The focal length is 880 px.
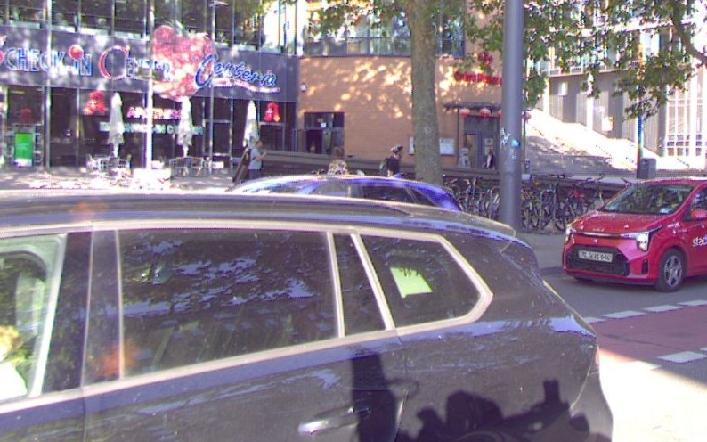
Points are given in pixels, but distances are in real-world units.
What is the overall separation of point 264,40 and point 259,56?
2983mm

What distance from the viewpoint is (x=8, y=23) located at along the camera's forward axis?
38.9m

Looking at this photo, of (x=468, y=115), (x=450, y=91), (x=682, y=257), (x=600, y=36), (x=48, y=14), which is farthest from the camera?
(x=468, y=115)

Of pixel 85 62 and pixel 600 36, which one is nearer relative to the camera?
pixel 600 36

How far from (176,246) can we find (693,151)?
235 feet

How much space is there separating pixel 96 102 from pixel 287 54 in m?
10.2

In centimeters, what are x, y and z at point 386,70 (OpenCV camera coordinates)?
(169, -736, 4474)

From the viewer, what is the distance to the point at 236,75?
44.9m

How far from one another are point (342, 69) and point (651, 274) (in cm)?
3549

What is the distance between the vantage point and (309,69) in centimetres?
4631

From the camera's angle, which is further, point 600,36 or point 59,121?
point 59,121

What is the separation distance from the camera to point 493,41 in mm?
17526

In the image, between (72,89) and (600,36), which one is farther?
(72,89)

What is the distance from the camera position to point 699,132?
237 ft

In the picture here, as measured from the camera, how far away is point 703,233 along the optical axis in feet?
38.3

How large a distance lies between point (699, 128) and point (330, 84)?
3748 cm

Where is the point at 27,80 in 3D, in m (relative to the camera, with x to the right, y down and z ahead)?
(-14.11, -5.93, 39.57)

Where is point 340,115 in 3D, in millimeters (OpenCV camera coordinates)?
(-661, -5679, 49209)

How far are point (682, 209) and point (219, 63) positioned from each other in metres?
35.3

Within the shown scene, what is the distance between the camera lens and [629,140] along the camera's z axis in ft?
241

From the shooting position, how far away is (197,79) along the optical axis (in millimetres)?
43706

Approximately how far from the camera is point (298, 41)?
46535 millimetres

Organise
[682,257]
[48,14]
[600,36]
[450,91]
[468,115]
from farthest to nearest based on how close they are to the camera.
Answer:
1. [468,115]
2. [450,91]
3. [48,14]
4. [600,36]
5. [682,257]
